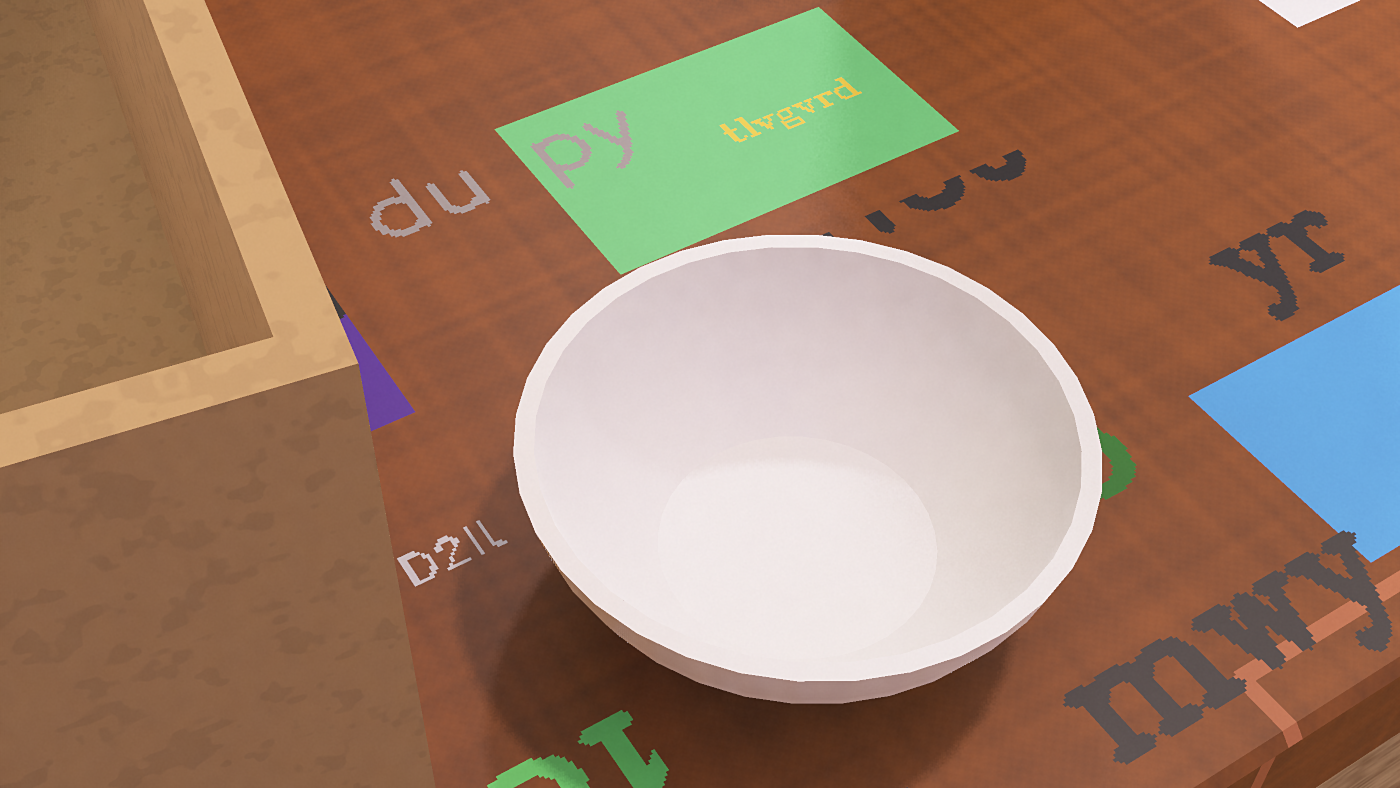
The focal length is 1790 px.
The bowl has a depth from the camera of 12 inches.
The true width of the bowl is 3 inches.
